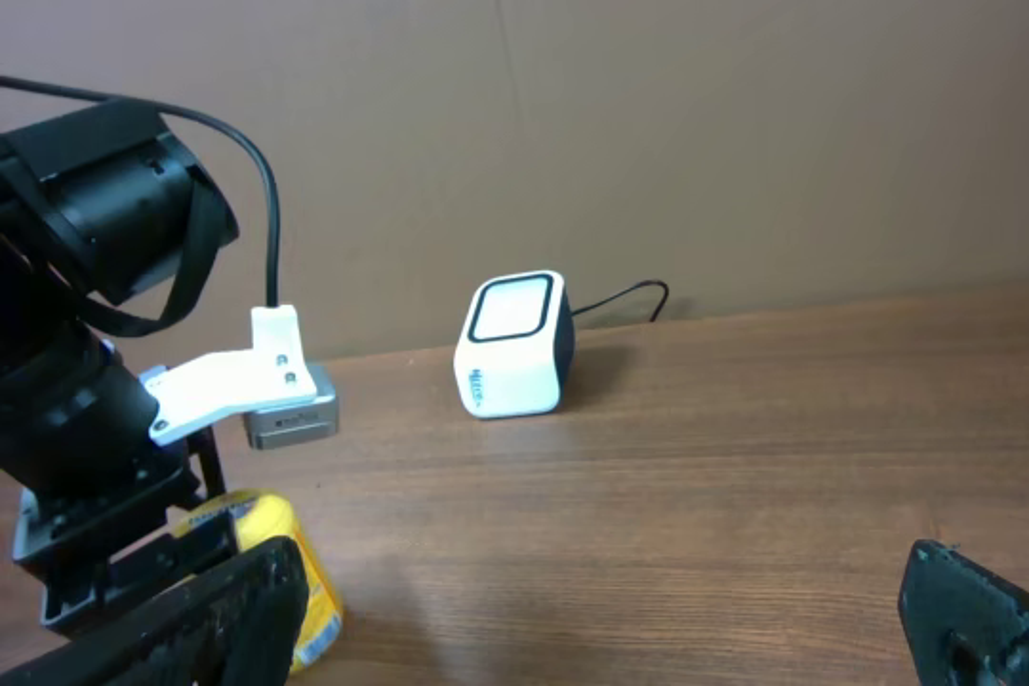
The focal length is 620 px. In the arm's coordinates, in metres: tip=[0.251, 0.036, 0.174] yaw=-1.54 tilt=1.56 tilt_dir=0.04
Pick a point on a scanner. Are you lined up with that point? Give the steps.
Scanner: at (515, 343)
Going straight down, the gripper lands: below the picture
Error right in the picture ≈ -0.107 m
Error up in the picture ≈ 0.393 m
Picture right, in the arm's axes = (cos(yaw), sin(yaw)) = (cos(-1.54), sin(-1.54)) = (0.031, -1.000)
Picture up, in the arm's axes = (-sin(yaw), cos(yaw)) = (1.000, 0.031)
Move = error right × picture right + error up × picture up = -0.107 × (0.031, -1.000) + 0.393 × (1.000, 0.031) = (0.390, 0.119) m
New position = tip + move = (0.251, 0.036) + (0.390, 0.119) = (0.641, 0.155) m
Distance to move = √(0.390² + 0.119²) = 0.408 m
Lined up (within 0.02 m)? 0.408 ≥ 0.02, so no
